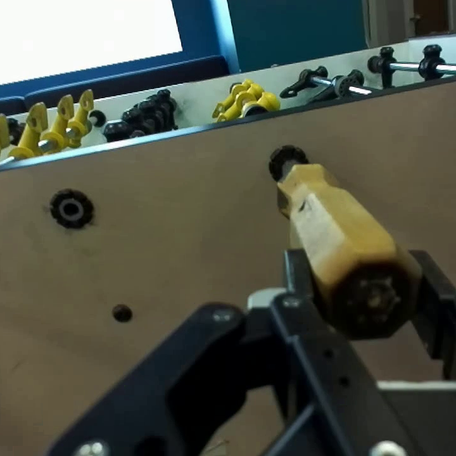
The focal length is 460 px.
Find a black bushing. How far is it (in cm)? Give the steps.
Pixel: (287, 156)
Endpoints: (269, 170), (302, 150)
Apparent size = √((302 - 269)² + (170 - 150)²) = 39 px
Actual size ≈ 2.6 cm
Distance = focal length · actual size / apparent size = 460 · 2.6 / 39 = 30.7 cm
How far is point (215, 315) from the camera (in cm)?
11.8
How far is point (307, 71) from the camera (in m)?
0.81
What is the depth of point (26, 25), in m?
2.58
